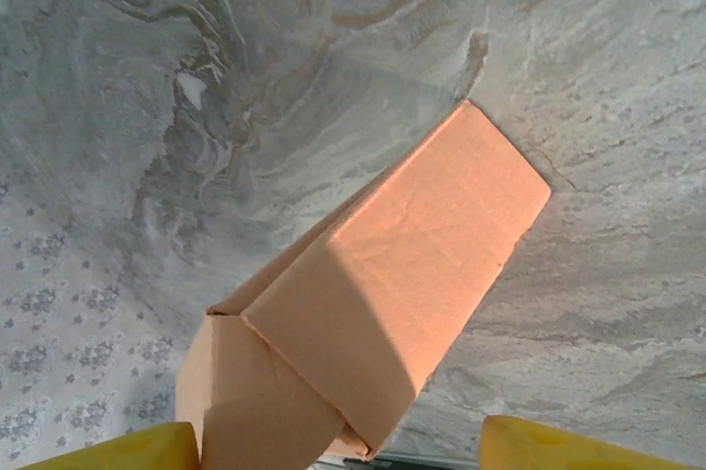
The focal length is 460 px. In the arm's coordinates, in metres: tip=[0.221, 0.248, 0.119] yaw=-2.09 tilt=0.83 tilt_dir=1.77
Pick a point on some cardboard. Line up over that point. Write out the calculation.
Cardboard: pixel (305, 366)
Going straight down, the gripper lands at: (381, 387)
Error right in the picture ≈ -0.013 m
Error up in the picture ≈ 0.007 m
Picture right, in the arm's axes = (cos(yaw), sin(yaw)) = (cos(-2.09), sin(-2.09)) = (-0.496, -0.868)
Picture up, in the arm's axes = (-sin(yaw), cos(yaw)) = (0.868, -0.496)
Move = error right * picture right + error up * picture up = -0.013 * (-0.496, -0.868) + 0.007 * (0.868, -0.496) = (0.013, 0.008) m
Goal = tip + move = (0.221, 0.248) + (0.013, 0.008) = (0.234, 0.256) m
Length of the move = sqrt(0.013^2 + 0.008^2) = 0.015 m
Lined up to begin with (within 0.02 m)? 0.015 < 0.02, so yes
